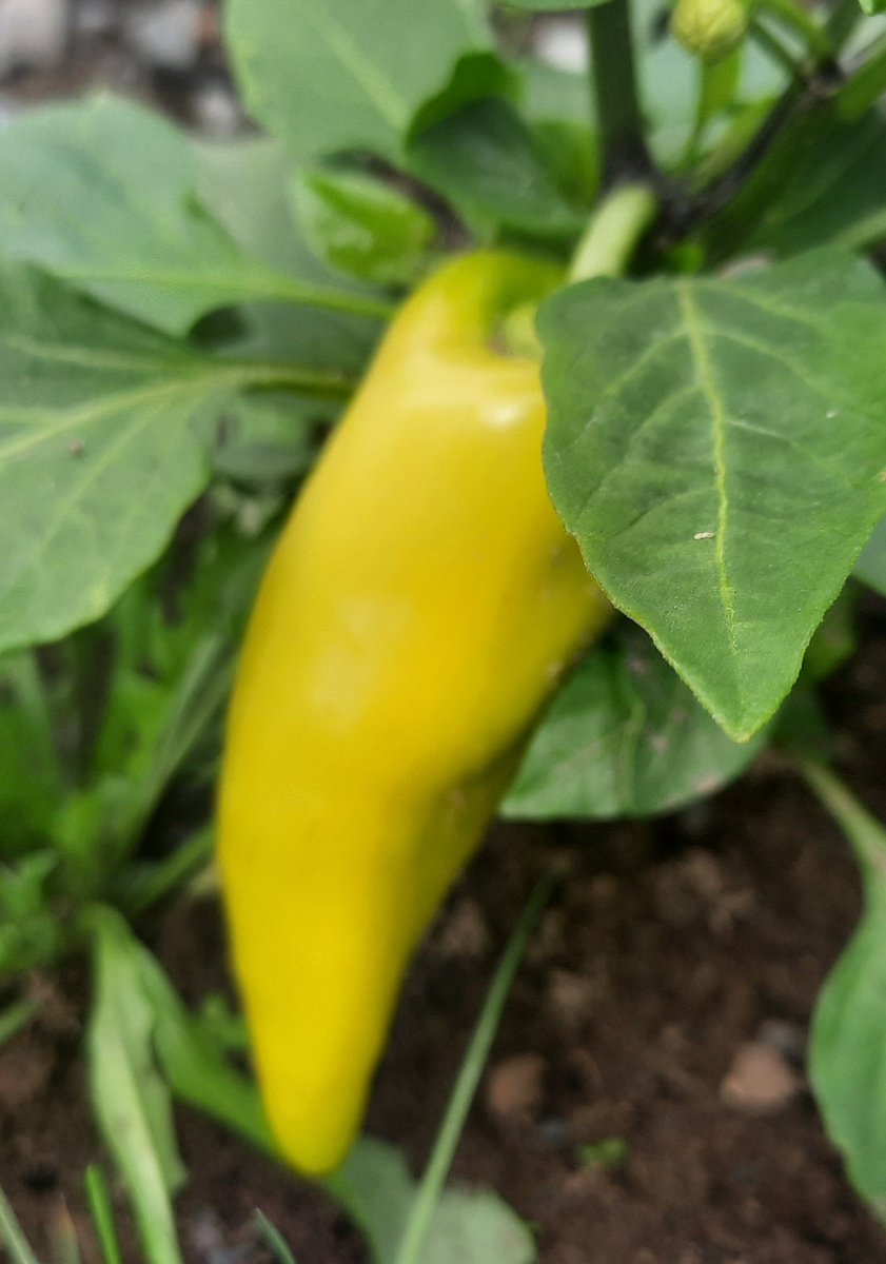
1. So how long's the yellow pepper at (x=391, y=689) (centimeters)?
12.6 centimeters.
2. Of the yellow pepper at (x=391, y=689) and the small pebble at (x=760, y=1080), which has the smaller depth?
The yellow pepper.
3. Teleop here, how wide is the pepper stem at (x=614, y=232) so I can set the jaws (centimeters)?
0.8 centimeters.
